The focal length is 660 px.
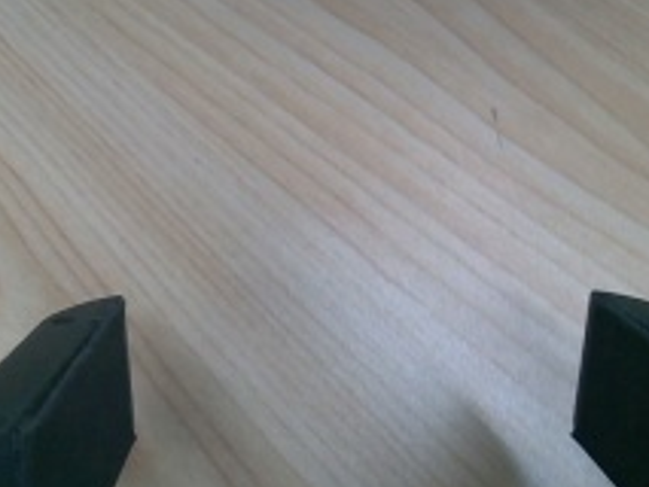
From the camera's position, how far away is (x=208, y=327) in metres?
0.115

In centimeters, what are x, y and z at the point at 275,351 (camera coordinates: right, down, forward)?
(-0.9, 1.9, 11.5)

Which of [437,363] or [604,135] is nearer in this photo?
[437,363]

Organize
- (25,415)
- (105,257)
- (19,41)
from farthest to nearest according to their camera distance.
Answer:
(19,41) → (105,257) → (25,415)

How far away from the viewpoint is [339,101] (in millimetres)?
144

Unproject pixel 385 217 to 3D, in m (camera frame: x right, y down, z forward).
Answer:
(0.012, -0.005, 0.132)

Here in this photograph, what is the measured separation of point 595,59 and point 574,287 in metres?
0.062

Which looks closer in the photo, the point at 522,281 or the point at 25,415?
the point at 25,415

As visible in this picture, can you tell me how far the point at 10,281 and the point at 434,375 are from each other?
7.6cm

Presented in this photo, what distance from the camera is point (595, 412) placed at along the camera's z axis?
0.321 ft

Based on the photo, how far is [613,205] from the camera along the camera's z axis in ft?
0.466

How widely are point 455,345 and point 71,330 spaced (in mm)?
69

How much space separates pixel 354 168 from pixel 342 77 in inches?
0.93

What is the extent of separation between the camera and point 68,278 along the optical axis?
0.376 ft

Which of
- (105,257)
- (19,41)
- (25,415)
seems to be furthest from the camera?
(19,41)

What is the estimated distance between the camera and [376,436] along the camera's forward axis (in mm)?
110

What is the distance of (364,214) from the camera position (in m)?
0.131

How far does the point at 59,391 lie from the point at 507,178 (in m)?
0.103

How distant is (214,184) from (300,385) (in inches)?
1.70

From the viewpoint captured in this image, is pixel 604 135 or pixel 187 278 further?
pixel 604 135

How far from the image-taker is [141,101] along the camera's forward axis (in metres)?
0.136

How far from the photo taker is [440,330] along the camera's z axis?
4.80 inches

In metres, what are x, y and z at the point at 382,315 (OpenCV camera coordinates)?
(0.010, 0.013, 0.122)
